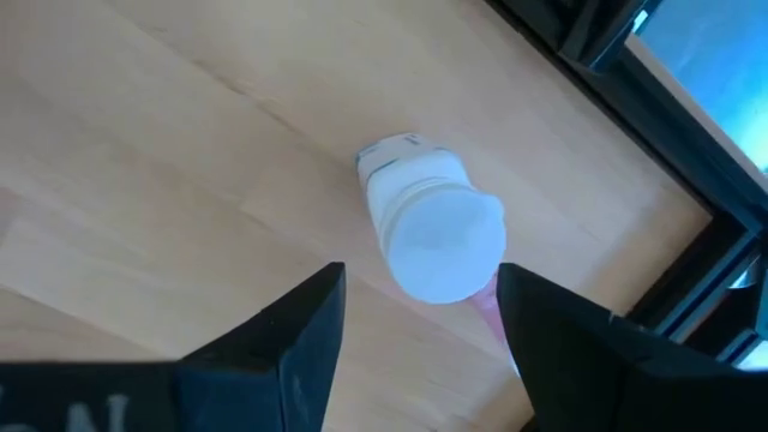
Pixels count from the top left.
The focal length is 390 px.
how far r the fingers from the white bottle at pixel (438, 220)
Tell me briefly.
Right now, the white bottle at pixel (438, 220) is 2.0 cm from the gripper tips.
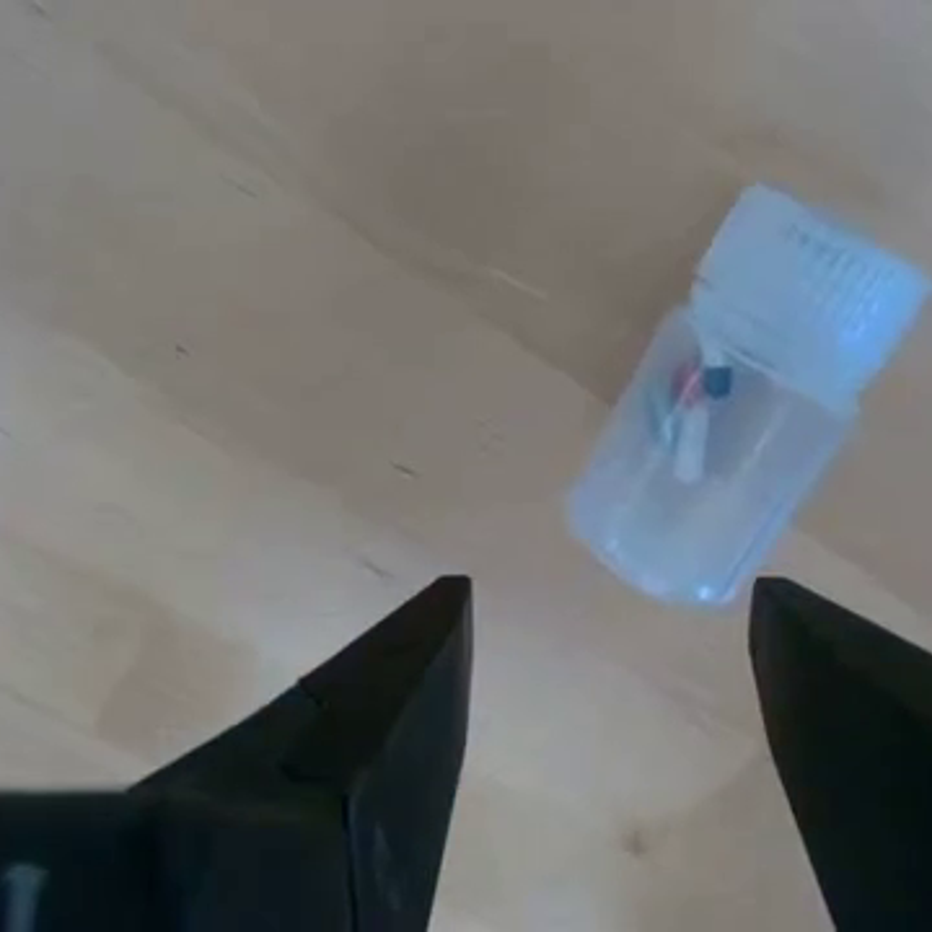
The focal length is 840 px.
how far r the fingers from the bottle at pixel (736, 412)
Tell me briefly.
Right now, the bottle at pixel (736, 412) is 5.3 cm from the gripper tips.
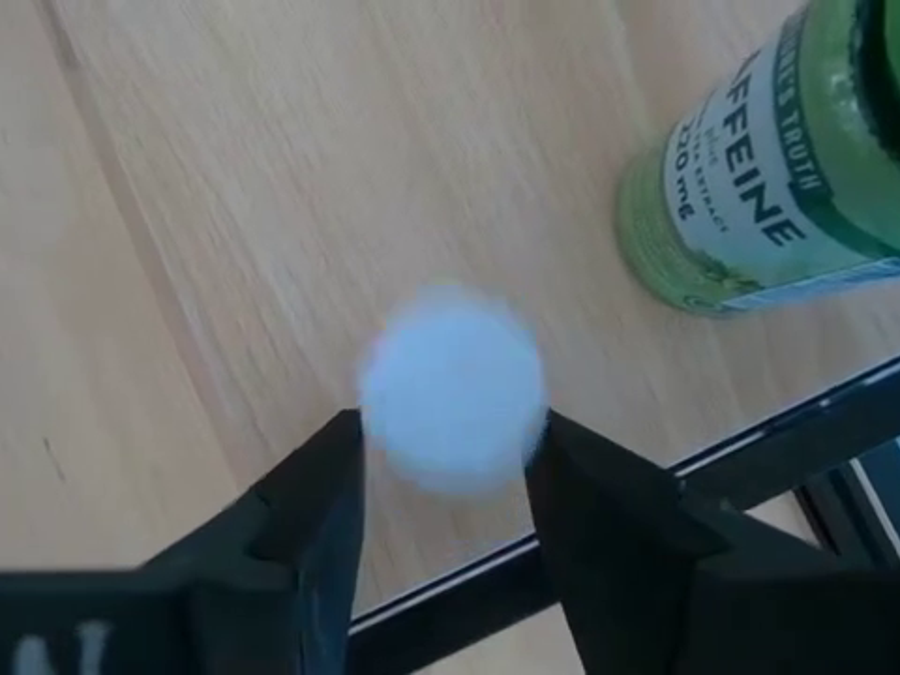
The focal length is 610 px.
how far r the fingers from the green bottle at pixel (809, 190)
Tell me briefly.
Right now, the green bottle at pixel (809, 190) is 6.7 cm from the gripper tips.
